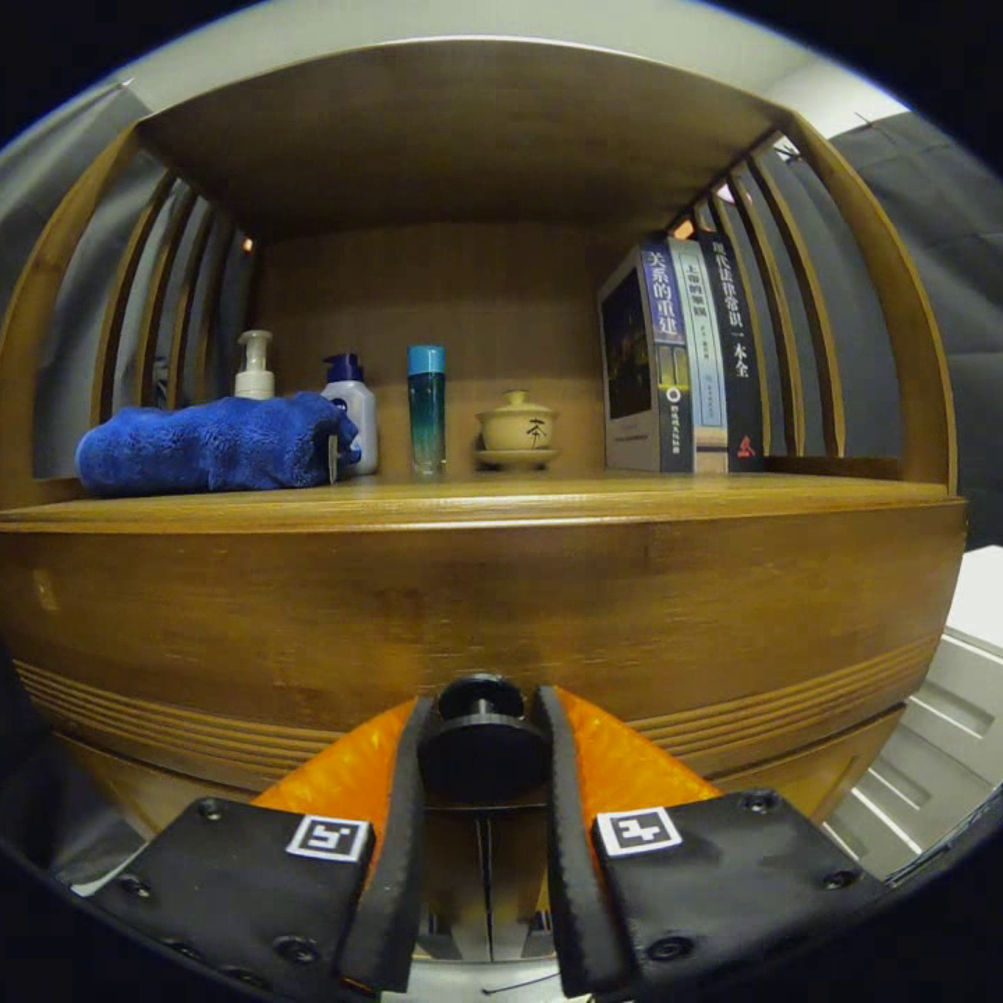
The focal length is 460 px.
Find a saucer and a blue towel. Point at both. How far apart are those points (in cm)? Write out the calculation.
Saucer: at (507, 457), depth ~ 44.2 cm
Blue towel: at (234, 443), depth ~ 22.2 cm
Offset in the image plane ~ 16.2 cm
Depth offset = 44.2 - 22.2 = 22.0 cm
Straight-line distance = sqrt(offset in the image plane**2 + depth offset**2) = sqrt(16.2**2 + 22.0**2) = 27.3 cm
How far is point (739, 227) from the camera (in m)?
0.313
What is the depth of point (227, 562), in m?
0.155
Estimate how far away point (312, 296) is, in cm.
47.8
